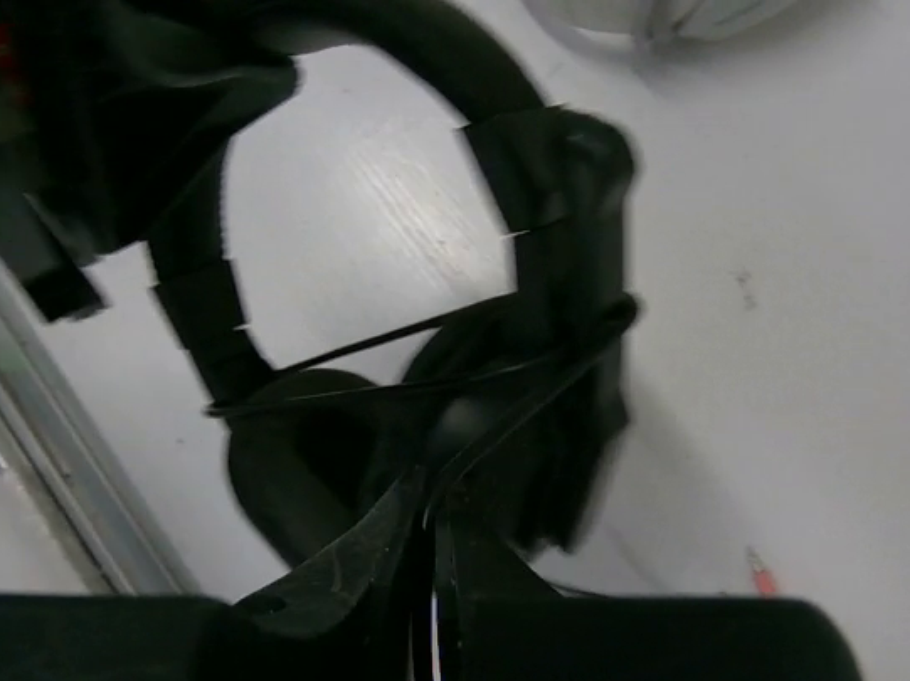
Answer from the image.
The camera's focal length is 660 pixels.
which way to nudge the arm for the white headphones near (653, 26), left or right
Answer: Right.
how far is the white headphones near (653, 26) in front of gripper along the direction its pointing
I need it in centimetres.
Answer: About 29.5 centimeters.
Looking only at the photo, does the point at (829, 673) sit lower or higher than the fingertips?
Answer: Lower.
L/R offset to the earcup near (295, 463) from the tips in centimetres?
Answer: 4.6 centimeters left.
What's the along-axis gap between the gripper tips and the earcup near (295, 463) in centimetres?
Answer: About 3.7 centimeters.
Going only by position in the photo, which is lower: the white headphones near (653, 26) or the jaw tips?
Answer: The jaw tips.
